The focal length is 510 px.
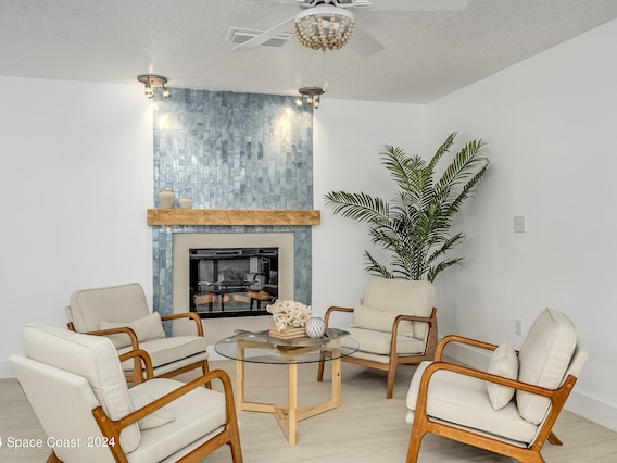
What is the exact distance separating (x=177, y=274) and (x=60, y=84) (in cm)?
210

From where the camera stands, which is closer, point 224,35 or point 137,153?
point 224,35

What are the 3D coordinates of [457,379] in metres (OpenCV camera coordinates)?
(0.91, 0.90, 3.12)

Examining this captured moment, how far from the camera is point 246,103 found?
5.36m

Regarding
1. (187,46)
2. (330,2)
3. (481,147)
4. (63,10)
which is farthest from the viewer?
(481,147)

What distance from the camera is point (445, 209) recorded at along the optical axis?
4.98m

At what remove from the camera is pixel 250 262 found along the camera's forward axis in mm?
5374

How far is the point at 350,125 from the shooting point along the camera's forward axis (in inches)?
224

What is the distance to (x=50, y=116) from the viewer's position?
4819 mm

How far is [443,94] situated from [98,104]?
3.48 metres

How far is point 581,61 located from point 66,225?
4558mm

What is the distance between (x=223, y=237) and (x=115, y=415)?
323 cm

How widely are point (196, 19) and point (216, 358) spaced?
128 inches

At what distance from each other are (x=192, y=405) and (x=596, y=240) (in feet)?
9.55

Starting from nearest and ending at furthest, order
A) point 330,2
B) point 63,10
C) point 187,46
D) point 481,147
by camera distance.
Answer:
1. point 330,2
2. point 63,10
3. point 187,46
4. point 481,147

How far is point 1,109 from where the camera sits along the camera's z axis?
4.70 m

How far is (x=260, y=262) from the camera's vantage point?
5401mm

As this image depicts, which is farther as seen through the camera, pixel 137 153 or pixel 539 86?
pixel 137 153

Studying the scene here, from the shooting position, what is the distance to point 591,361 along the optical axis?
3634mm

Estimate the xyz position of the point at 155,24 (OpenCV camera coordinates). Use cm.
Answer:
(-103, -140, 348)

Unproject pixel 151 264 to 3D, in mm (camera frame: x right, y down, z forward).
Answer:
(-1546, 326, 5077)

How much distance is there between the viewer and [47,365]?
7.26 feet
